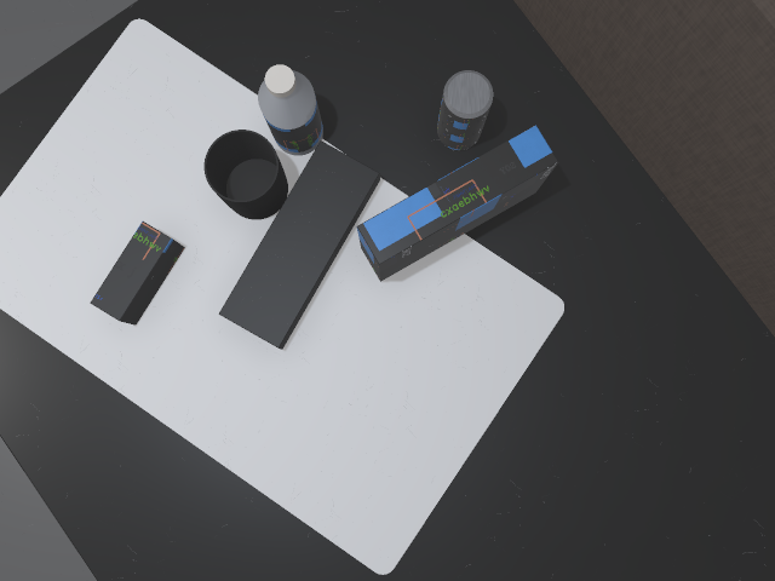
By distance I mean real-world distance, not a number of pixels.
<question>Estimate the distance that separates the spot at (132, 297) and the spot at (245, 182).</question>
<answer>19.3 centimetres</answer>
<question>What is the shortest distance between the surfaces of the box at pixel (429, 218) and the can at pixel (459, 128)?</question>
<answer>4.1 centimetres</answer>
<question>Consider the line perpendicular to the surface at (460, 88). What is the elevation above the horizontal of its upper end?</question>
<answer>90°</answer>
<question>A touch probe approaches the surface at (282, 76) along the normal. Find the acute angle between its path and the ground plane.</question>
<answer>90°</answer>
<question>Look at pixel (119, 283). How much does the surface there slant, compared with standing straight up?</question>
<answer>90°</answer>
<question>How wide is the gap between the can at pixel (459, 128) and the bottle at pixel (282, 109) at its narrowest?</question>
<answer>13.7 centimetres</answer>
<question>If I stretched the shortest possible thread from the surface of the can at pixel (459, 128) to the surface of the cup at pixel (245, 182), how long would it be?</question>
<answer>18.7 centimetres</answer>
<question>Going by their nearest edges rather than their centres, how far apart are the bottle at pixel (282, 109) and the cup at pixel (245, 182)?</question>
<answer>1.6 centimetres</answer>
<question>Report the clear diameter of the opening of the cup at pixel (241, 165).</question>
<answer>7.6 centimetres</answer>
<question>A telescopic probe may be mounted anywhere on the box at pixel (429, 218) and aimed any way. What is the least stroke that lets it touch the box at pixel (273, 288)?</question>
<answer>2.1 centimetres</answer>
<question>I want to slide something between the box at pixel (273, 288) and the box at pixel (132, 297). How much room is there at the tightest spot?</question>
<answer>8.2 centimetres</answer>
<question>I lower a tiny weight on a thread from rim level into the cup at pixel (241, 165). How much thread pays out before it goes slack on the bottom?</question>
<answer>10.7 centimetres</answer>
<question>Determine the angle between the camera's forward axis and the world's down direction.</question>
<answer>6°</answer>
